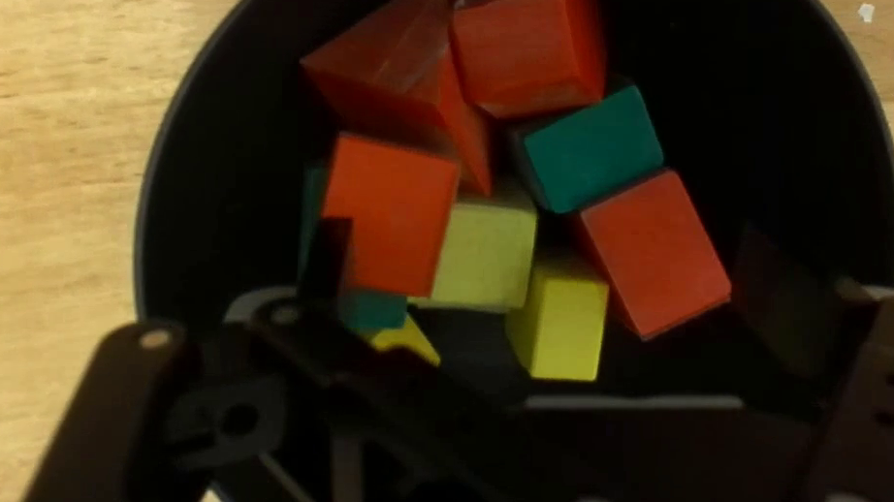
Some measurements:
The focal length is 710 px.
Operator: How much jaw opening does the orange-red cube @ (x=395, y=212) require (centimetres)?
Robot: 2.8cm wide.
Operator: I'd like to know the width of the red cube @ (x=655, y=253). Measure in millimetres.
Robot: About 28mm across.
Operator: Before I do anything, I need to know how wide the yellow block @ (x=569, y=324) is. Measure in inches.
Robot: Close to 0.9in.
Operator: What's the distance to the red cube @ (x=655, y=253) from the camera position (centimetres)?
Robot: I'd say 17.9cm.
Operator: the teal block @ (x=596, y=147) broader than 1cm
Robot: Yes
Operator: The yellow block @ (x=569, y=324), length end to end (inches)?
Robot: Around 1.4in long.
